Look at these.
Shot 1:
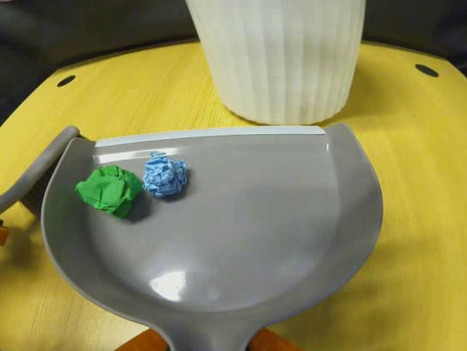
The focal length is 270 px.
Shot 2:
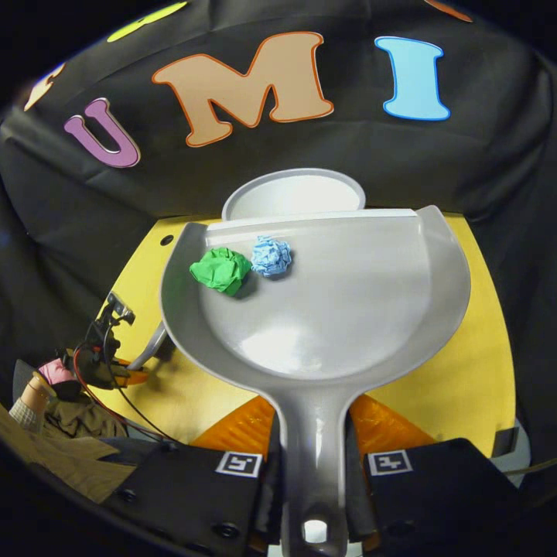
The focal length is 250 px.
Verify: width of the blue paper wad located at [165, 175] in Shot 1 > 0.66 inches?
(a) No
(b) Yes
(b) Yes

